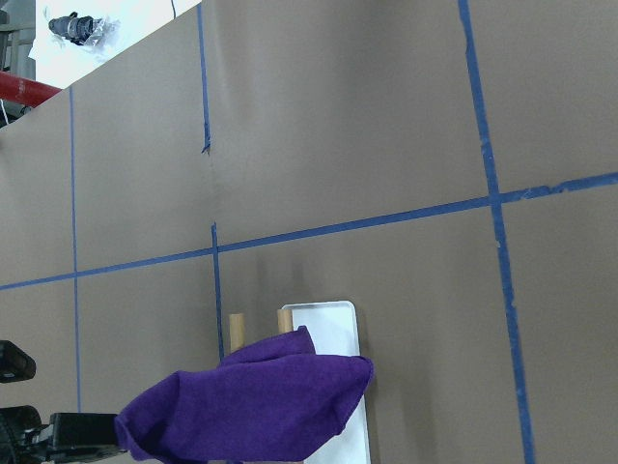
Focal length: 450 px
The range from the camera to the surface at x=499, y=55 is 45 cm.
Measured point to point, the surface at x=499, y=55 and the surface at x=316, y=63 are 23 cm apart.
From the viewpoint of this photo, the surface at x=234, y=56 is 68 cm away.
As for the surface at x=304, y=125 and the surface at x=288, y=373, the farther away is the surface at x=304, y=125.
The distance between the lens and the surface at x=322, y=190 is 57 cm.
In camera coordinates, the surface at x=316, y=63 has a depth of 59 cm.
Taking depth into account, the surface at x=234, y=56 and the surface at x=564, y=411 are 61 cm apart.
